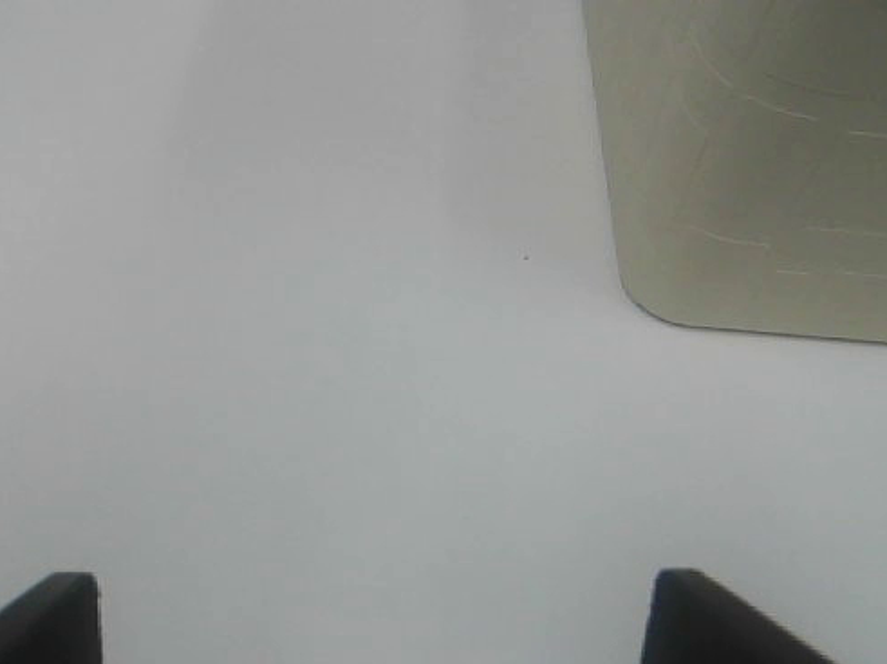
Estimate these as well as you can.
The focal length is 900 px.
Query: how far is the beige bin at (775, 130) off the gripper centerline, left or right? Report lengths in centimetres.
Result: That's 14.9 cm right.
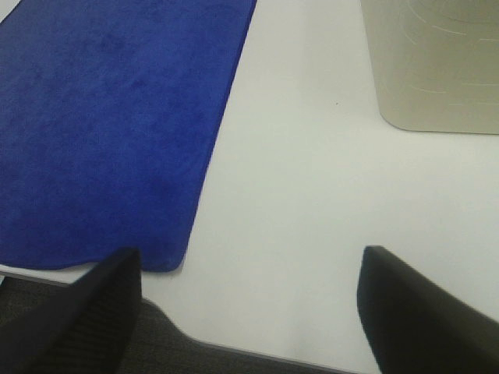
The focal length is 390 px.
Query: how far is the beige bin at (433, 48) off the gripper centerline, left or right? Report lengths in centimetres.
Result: That's 15.5 cm right.
